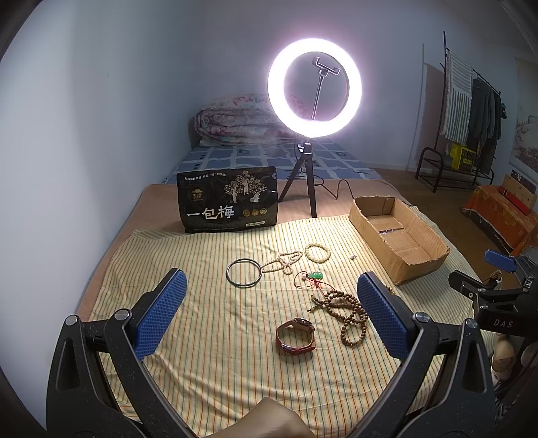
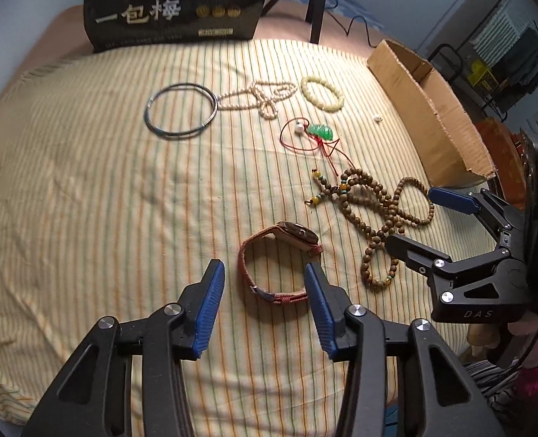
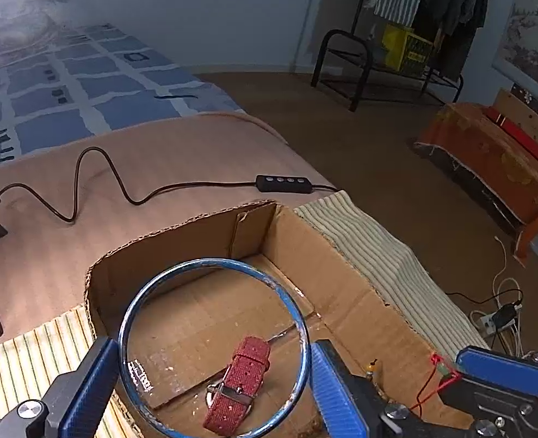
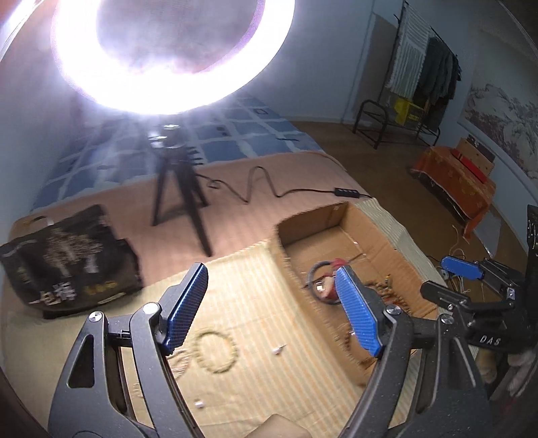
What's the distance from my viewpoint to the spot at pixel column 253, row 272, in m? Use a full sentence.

The camera depth at the spot at pixel column 253, row 272 is 0.303 m.

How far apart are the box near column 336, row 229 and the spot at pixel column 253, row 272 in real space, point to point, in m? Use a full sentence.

From the box near column 336, row 229 to the spot at pixel column 253, row 272 it is 0.181 m.

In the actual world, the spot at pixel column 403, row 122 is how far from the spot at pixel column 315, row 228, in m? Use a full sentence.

The spot at pixel column 403, row 122 and the spot at pixel column 315, row 228 sit about 1.976 m from each other.

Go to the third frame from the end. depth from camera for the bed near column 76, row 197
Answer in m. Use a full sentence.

The bed near column 76, row 197 is at a depth of 0.136 m.

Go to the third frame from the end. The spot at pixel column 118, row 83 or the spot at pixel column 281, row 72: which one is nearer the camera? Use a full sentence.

Of the spot at pixel column 118, row 83 and the spot at pixel column 281, row 72, nearest the camera position is the spot at pixel column 118, row 83.

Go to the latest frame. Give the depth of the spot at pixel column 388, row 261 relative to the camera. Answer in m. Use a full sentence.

The image puts the spot at pixel column 388, row 261 at a depth of 0.303 m.

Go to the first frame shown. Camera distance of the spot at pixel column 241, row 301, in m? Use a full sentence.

The estimated depth of the spot at pixel column 241, row 301 from the camera is 0.334 m.

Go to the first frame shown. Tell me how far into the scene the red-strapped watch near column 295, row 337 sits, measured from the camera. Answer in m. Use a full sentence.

The red-strapped watch near column 295, row 337 has a depth from the camera of 0.280 m.

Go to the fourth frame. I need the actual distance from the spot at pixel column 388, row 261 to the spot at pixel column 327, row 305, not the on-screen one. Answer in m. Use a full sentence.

Going straight from the spot at pixel column 388, row 261 to the spot at pixel column 327, row 305 covers 0.131 m.

